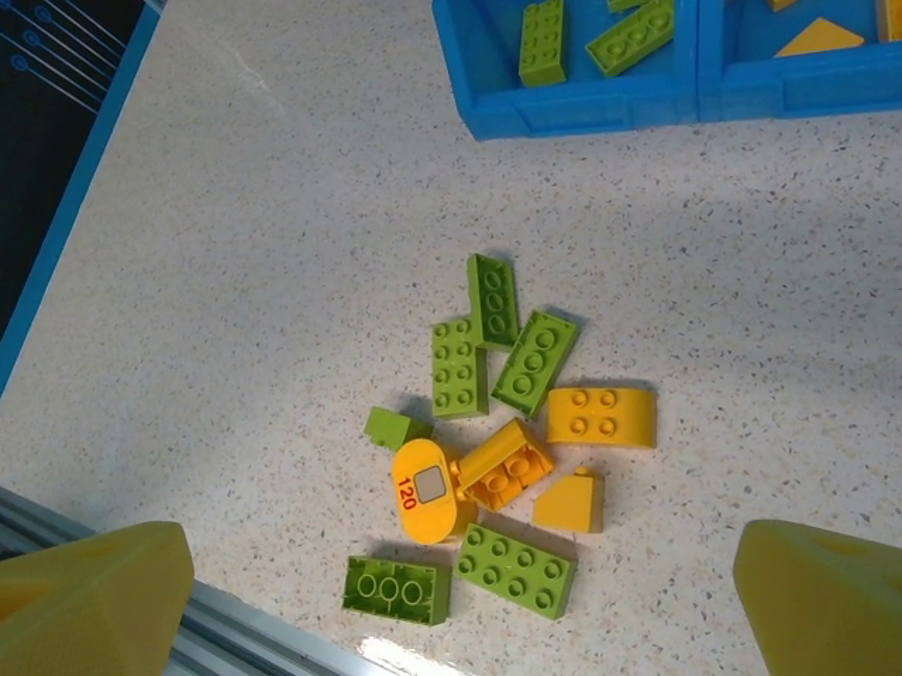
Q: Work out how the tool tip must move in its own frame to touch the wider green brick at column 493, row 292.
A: right: 25 mm; down: 61 mm; forward: 280 mm
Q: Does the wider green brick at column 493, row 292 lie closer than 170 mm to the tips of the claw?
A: nope
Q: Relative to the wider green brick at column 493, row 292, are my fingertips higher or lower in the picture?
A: lower
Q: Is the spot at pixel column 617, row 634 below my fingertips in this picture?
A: yep
